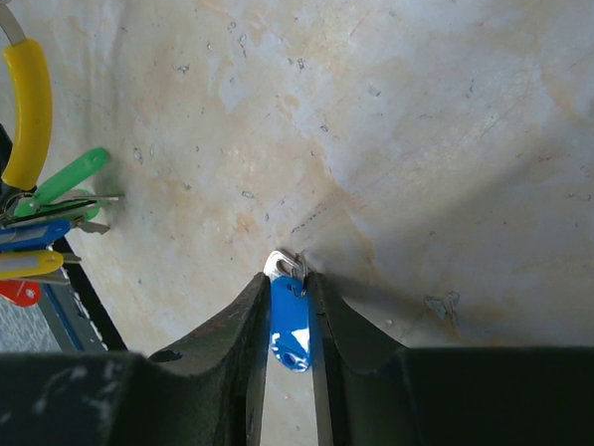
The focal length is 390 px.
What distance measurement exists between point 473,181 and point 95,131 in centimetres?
22.0

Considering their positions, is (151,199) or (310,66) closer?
(310,66)

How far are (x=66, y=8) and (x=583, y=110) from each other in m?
0.251

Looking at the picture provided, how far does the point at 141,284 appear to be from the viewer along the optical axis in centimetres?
25.8

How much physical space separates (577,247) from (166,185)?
176 millimetres

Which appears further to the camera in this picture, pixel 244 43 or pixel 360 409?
pixel 244 43

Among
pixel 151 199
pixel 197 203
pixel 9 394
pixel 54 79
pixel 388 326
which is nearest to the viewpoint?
pixel 9 394

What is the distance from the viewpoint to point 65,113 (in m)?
0.258

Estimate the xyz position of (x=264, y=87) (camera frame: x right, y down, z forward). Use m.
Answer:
(-0.012, -0.049, 0.141)

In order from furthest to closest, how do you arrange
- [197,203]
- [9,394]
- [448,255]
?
[197,203], [448,255], [9,394]

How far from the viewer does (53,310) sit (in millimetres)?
400

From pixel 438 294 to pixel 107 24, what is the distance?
19.8cm

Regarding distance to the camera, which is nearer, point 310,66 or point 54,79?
point 310,66

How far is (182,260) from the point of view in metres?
0.214

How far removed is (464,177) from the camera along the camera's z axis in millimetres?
105

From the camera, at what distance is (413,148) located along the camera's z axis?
0.112 metres

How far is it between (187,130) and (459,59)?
0.121 metres

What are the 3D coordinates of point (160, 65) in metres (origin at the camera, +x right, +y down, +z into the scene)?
(-0.062, -0.071, 0.176)

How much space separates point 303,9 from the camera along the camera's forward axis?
121mm

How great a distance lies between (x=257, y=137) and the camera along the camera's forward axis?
0.494 feet

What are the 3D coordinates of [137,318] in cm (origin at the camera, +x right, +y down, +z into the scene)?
(-11.4, 6.8, 28.0)

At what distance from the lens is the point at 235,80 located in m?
0.149

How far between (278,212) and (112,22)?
13.0 cm
